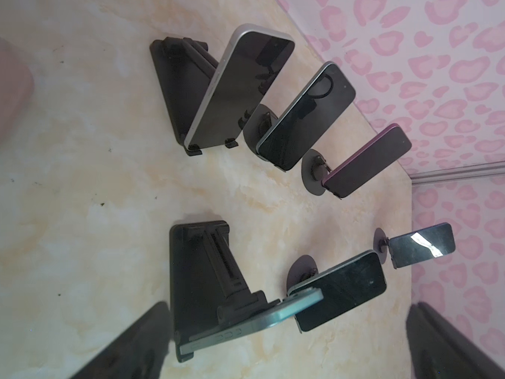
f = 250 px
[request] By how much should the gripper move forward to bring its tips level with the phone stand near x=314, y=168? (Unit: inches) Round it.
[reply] 14
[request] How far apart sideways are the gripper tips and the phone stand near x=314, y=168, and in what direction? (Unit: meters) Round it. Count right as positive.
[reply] 0.05
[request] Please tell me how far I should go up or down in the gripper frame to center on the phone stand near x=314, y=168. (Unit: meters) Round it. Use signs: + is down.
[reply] 0.12
